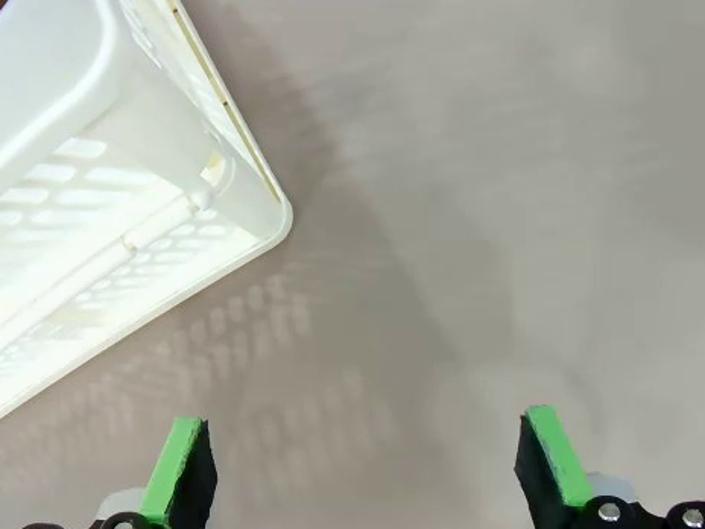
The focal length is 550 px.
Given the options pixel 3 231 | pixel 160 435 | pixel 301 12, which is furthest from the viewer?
pixel 301 12

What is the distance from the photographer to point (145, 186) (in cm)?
15.5

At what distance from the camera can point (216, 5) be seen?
290 mm

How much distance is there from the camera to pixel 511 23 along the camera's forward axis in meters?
0.264

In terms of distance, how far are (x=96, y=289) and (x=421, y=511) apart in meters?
0.173

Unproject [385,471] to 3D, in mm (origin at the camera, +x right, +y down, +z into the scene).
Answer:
(15, 96, 242)

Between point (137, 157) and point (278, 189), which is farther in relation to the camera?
point (278, 189)

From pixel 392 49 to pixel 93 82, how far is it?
0.201 meters

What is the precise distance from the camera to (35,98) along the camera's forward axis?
92mm

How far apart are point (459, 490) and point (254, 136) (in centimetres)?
20.0

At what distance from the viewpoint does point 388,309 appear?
9.93 inches

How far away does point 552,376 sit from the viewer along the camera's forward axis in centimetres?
23.7

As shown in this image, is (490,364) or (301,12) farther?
(301,12)

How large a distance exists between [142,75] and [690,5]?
0.977 feet

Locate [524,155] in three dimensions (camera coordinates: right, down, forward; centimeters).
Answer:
(8.3, -5.3, 25.3)

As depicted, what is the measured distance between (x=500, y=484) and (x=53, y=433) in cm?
23.9

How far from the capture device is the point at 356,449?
0.805 feet

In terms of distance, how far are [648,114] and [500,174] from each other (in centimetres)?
8.8

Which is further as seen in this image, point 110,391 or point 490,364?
point 110,391

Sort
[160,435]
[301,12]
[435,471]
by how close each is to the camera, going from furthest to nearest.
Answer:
[301,12]
[160,435]
[435,471]

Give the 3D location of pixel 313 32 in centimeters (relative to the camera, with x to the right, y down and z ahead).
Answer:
(-2.1, -12.4, 27.8)

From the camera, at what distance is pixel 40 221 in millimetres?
139

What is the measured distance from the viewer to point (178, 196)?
0.556ft
